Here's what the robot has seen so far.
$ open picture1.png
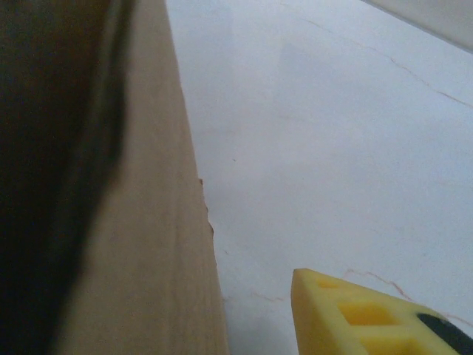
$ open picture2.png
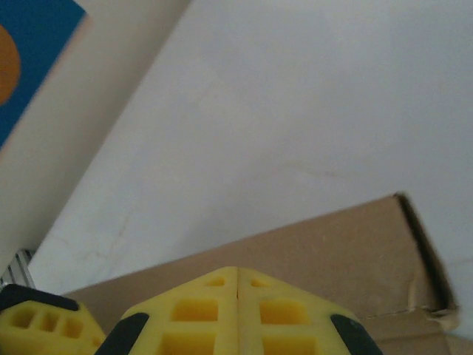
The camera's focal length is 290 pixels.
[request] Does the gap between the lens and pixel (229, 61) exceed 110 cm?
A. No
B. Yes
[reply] A
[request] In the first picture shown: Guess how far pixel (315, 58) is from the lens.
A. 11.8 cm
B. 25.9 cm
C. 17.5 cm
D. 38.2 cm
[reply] B
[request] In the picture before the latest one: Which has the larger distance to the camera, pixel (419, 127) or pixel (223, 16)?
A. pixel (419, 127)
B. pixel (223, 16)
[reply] B
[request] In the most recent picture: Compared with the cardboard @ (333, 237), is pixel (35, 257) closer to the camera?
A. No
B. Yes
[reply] A
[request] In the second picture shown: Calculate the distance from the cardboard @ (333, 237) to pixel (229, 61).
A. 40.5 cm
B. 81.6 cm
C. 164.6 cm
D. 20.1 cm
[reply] A
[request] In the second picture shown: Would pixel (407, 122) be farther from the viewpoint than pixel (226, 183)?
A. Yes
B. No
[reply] B
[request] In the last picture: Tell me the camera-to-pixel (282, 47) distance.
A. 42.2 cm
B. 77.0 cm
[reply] A
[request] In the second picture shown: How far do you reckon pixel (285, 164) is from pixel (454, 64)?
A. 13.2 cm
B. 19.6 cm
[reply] B
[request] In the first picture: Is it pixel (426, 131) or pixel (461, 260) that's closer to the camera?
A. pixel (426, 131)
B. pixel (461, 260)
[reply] B
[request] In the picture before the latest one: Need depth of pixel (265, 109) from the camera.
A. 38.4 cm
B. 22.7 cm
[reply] B
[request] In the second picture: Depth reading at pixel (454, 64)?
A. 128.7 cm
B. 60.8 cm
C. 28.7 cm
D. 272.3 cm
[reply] C
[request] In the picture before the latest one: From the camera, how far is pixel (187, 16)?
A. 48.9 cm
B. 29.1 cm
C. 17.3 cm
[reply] B
